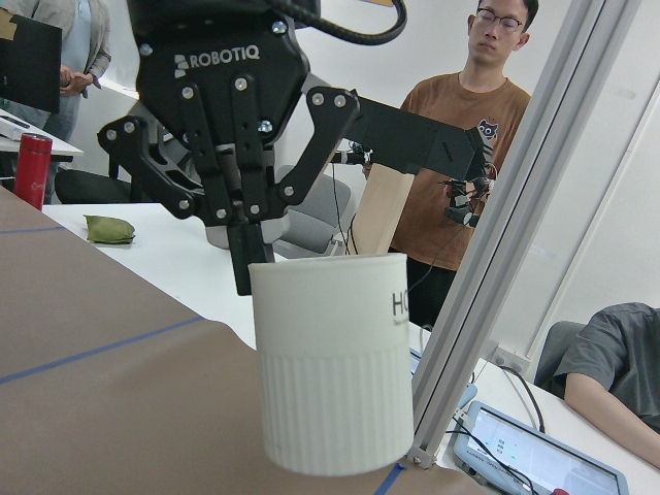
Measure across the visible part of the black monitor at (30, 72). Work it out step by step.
Real size ≈ 30.3 cm
Edges: (30, 20), (30, 105)
Size in the image = 105 − 20 = 85 px
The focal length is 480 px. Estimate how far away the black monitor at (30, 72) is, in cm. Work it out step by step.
Depth = focal length × real size / size in the image = 480 × 30.3 / 85 = 171.1 cm
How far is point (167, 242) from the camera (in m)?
1.365
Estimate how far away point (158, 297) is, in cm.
83.5
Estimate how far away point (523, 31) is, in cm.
158.5
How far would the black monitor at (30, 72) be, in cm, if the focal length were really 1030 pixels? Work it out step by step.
Depth = focal length × real size / size in the image = 1030 × 30.3 / 85 = 367.2 cm
